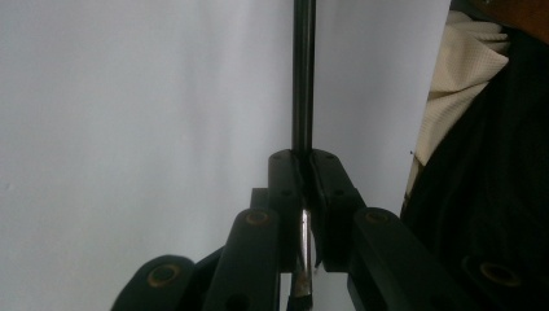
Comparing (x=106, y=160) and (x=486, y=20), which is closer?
(x=106, y=160)

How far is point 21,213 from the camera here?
14.9cm

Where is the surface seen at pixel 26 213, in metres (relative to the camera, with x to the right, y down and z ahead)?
(-0.133, 0.031, 0.149)

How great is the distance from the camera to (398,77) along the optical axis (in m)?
0.18

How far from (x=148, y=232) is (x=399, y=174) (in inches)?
6.11

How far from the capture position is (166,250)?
0.523 ft

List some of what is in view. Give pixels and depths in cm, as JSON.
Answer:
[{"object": "dark handle", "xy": [301, 71], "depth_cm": 8.3}]

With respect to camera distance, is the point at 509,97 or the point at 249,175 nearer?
the point at 249,175

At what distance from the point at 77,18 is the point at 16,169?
0.283 feet

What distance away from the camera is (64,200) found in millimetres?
151

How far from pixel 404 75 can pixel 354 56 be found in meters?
0.04

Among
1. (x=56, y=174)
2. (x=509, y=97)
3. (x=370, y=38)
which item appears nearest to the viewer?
(x=56, y=174)

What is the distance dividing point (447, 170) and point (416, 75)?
0.346ft

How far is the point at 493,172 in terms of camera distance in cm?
21.5

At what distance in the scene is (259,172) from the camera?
0.17 meters

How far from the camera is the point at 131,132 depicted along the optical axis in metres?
0.15

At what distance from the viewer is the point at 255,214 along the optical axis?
0.236ft

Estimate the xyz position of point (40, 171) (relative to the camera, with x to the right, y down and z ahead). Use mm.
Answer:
(-126, 9, 149)
